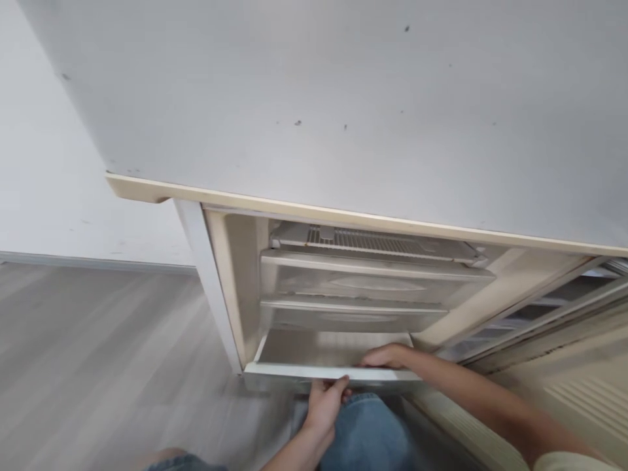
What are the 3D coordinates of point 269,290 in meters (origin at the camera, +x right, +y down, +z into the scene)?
(-0.077, 0.130, 0.369)

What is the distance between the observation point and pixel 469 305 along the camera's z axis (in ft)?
1.214

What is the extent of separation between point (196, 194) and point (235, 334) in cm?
42.0

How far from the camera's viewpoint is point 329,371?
1.354 ft

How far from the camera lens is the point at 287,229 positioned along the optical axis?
34.9 cm

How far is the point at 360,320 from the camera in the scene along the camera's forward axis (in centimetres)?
47.4

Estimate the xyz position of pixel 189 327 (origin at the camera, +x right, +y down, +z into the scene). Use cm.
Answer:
(-43.7, 43.8, 78.2)

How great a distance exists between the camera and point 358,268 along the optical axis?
0.302m

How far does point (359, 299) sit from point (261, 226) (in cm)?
24.2

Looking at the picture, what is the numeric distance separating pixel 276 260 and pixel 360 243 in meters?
0.147

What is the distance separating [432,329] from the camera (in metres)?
0.453

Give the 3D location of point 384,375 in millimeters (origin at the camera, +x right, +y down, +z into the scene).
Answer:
(147, 387, 404)

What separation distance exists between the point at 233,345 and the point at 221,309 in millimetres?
198

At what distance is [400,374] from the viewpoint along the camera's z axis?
406mm

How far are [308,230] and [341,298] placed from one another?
6.73 inches

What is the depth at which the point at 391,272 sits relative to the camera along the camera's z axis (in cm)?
30.5

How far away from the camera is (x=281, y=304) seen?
0.389 metres
